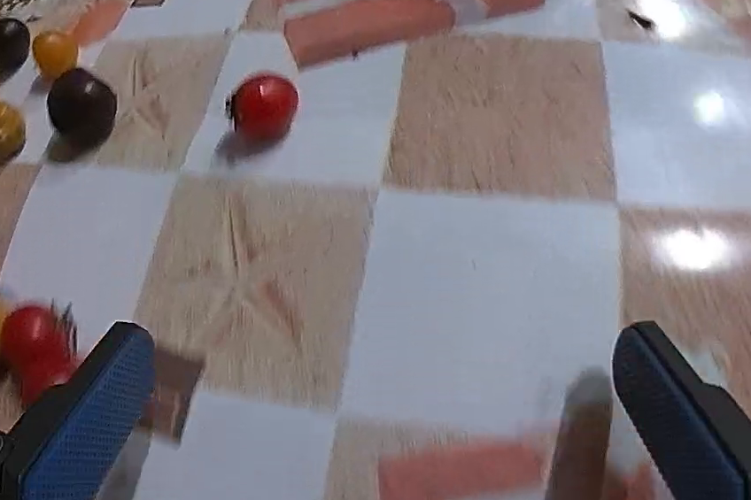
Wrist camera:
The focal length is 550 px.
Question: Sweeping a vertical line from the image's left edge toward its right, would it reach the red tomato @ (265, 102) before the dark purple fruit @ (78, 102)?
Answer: No

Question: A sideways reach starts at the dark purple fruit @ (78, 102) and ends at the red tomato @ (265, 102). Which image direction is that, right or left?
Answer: Right

